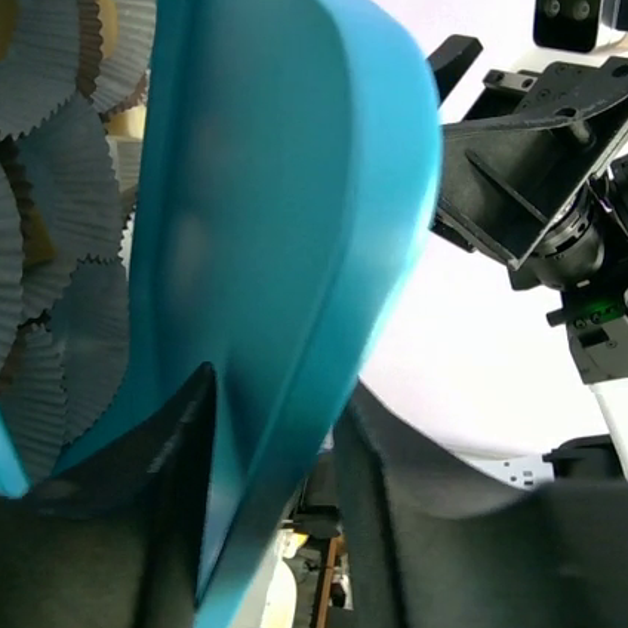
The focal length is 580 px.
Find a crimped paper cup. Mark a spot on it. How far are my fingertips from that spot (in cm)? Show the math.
Where the fingertips would meet: at (271, 369), depth ≈ 14.9 cm
Crimped paper cup: at (91, 316), depth ≈ 25.2 cm
Forward = object depth - fingertip depth = 25.2 - 14.9 = 10.3 cm
Right of the fingertips ≈ -8.1 cm
Down from the fingertips ≈ -1.0 cm
Total distance = √(forward² + right² + down²) = √(10.3² + (-8.1)² + (-1.0)²) = 13.1 cm
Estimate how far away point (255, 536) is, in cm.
11.3
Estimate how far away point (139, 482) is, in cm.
7.3
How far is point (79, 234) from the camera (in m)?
0.23
